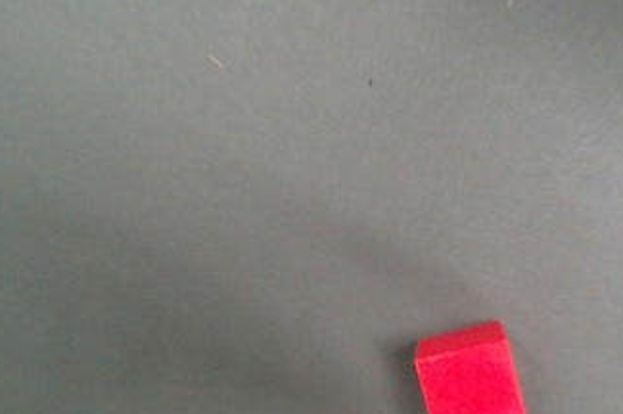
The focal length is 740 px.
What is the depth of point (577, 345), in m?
0.309
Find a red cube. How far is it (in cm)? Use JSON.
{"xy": [468, 374], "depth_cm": 27.8}
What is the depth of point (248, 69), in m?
0.298
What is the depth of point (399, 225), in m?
0.304
